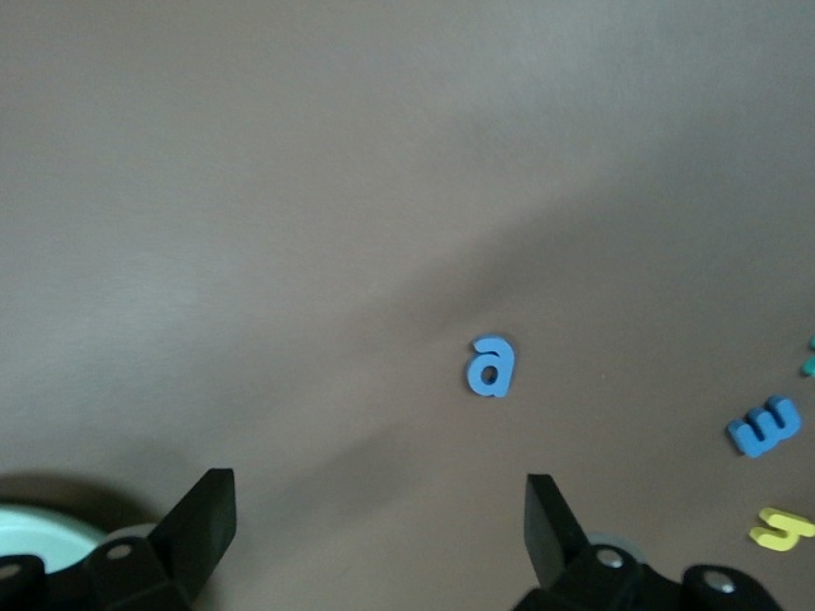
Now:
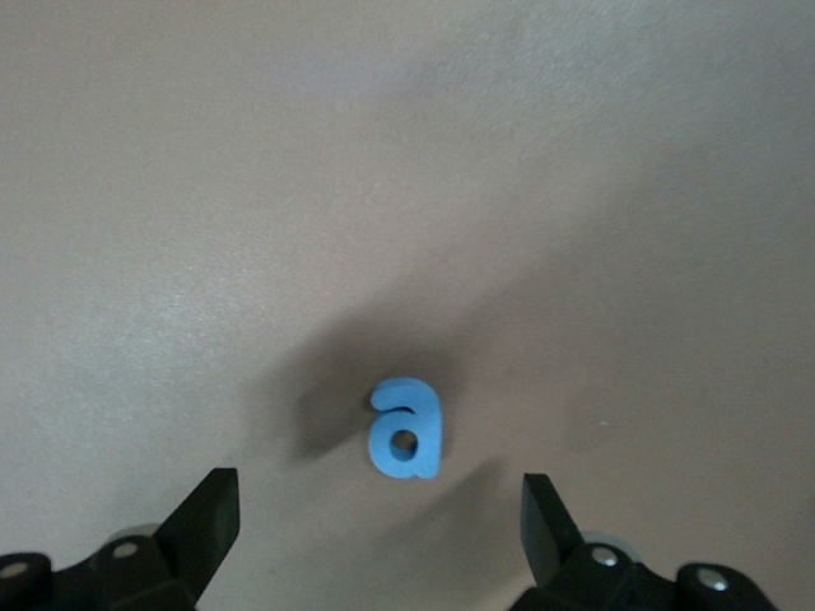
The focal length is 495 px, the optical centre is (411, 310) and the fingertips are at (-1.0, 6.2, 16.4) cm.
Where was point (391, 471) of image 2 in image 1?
[479, 390]
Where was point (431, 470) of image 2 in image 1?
[503, 392]
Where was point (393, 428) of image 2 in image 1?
[484, 364]
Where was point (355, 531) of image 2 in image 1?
[449, 427]
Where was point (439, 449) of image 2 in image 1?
[510, 380]
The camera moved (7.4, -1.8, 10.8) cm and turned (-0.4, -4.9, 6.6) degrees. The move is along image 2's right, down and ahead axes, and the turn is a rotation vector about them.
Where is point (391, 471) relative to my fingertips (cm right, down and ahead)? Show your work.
In image 1: (479, 390)
Lens distortion: small
Corrected for the turn = (479, 390) rotated by (0.4, 4.9, -6.6) degrees = (531, 377)
Shift in x = 531 - 391 = 140 px
Pixels from centre = 531 - 411 = 120 px
Depth = (focal length * move right - pixels from centre * move ahead) / shift = (495 * 7.4 - 120 * 10.8) / 140 = (3663 - 1296) / 140 = 2367 / 140 = 16.9 cm
Right of the camera = (x - centre x) * depth / focal length = (391 - 411) * 16.9 / 495 = -0.7 cm
Down from the camera = (y - centre y) * depth / focal length = (471 - 310) * 16.9 / 495 = 5.5 cm
Offset = (right, down, depth) - fingertips = (-0.7, 5.5, 16.9) - (-1.0, 6.2, 16.4) = (0.3, -0.7, 0.5) cm
Between the fingers? maybe
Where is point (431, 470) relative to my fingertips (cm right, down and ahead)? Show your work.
In image 1: (503, 392)
Lens distortion: small
Corrected for the turn = (503, 392) rotated by (0.4, 4.9, -6.6) degrees = (556, 376)
Shift in x = 556 - 431 = 125 px
Pixels from centre = 556 - 411 = 145 px
Depth = (focal length * move right - pixels from centre * move ahead) / shift = (495 * 7.4 - 145 * 10.8) / 125 = (3663 - 1566) / 125 = 2097 / 125 = 16.8 cm
Right of the camera = (x - centre x) * depth / focal length = (431 - 411) * 16.8 / 495 = 0.7 cm
Down from the camera = (y - centre y) * depth / focal length = (470 - 310) * 16.8 / 495 = 5.4 cm
Offset = (right, down, depth) - fingertips = (0.7, 5.4, 16.8) - (-1.0, 6.2, 16.4) = (1.7, -0.8, 0.4) cm
Between the fingers? yes
